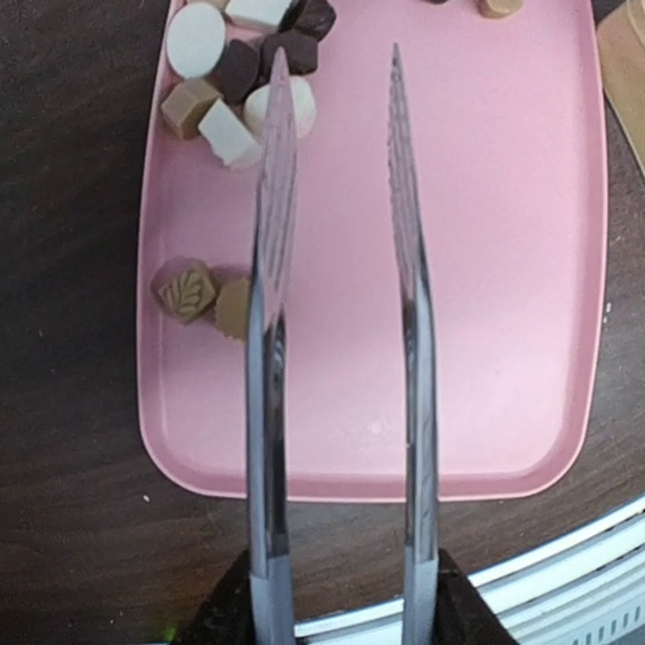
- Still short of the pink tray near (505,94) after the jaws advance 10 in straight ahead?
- no
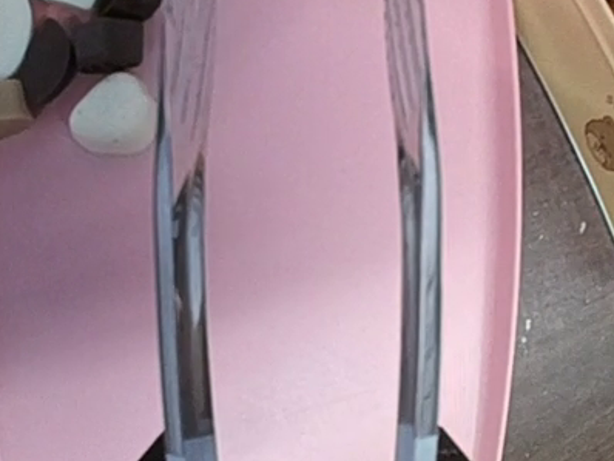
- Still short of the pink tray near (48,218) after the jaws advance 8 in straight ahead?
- no
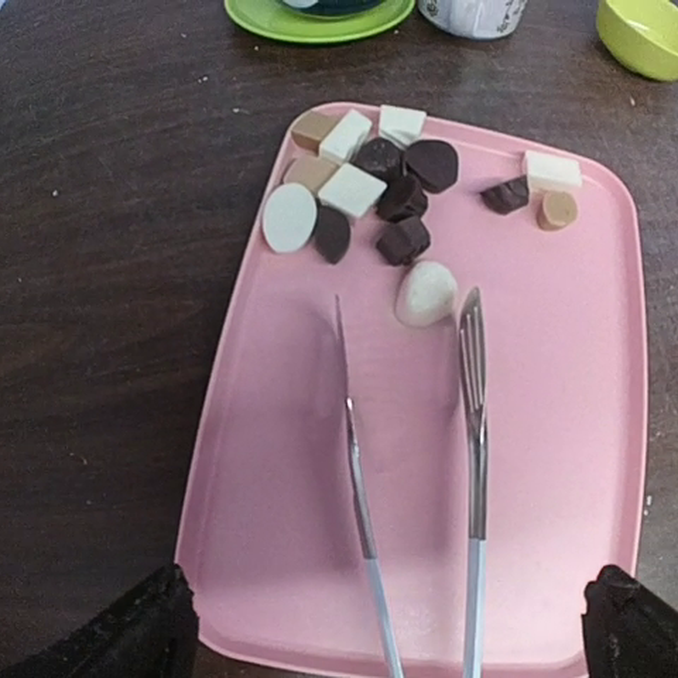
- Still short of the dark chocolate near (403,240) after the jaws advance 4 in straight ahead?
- yes
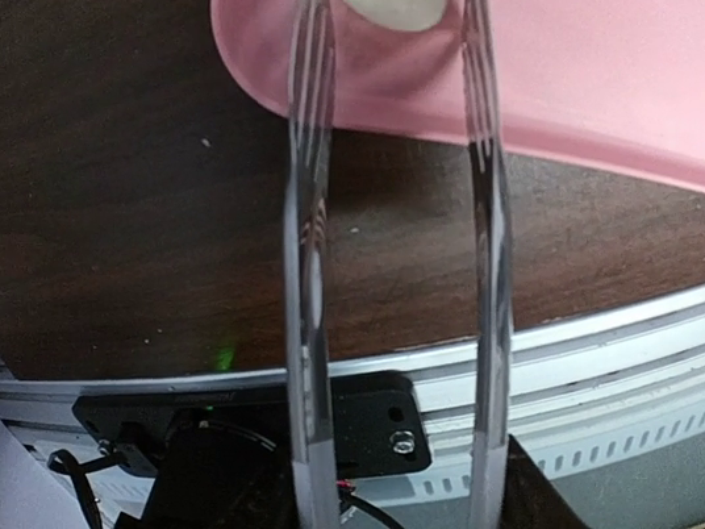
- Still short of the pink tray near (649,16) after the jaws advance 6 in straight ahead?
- no
